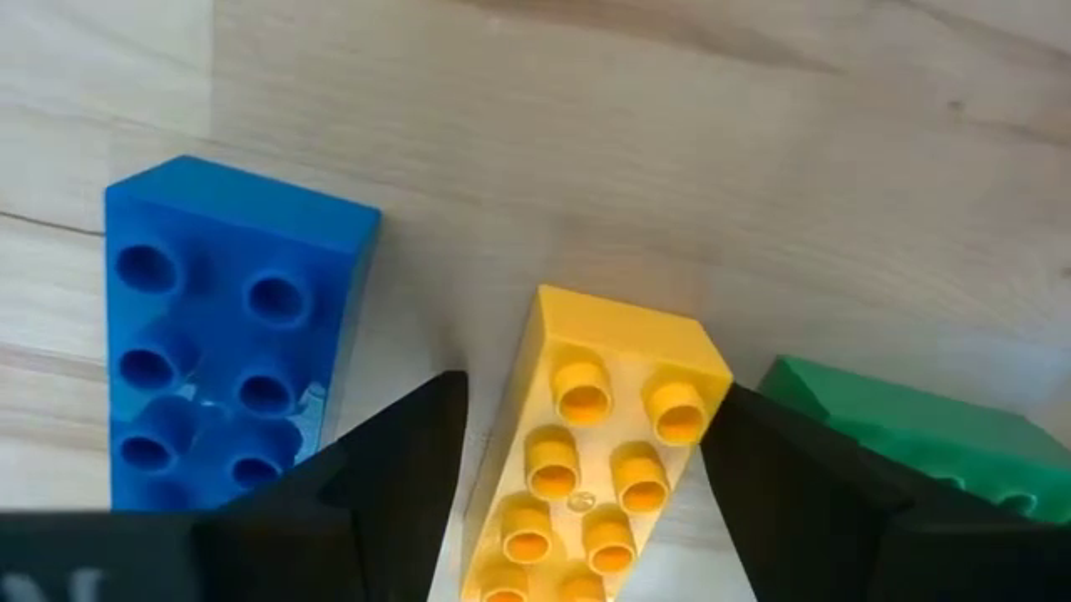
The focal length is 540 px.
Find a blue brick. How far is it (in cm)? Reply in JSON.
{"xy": [240, 249], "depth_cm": 7.1}
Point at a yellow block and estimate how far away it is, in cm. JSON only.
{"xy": [623, 378], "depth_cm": 8.3}
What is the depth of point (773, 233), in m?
0.089
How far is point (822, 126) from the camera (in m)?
0.081
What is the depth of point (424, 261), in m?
0.090
